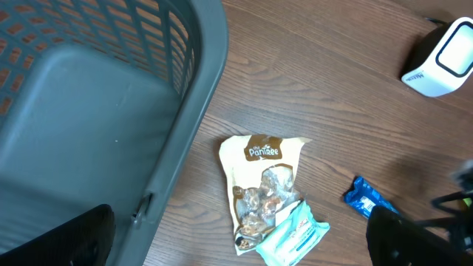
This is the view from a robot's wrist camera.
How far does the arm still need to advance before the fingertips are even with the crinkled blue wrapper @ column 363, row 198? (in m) Around 0.281 m forward.
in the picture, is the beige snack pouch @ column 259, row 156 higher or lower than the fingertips In the picture, the beige snack pouch @ column 259, row 156 appears higher than the fingertips.
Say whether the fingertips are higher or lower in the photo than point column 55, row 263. The fingertips are higher in the photo.
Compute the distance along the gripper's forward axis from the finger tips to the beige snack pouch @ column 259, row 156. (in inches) It's 10.8 in.
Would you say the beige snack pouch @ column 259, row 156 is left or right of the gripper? Right, as far as I can tell.
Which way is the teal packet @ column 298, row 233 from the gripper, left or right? Right, that's it.
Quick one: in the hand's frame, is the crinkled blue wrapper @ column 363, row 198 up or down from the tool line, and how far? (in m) The gripper should go 0.236 m down.
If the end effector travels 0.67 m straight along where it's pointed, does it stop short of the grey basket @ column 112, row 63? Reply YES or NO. NO
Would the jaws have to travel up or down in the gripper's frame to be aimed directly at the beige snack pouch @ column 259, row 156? Move the gripper down.
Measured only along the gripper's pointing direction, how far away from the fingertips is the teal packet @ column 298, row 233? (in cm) 22.4 cm more.
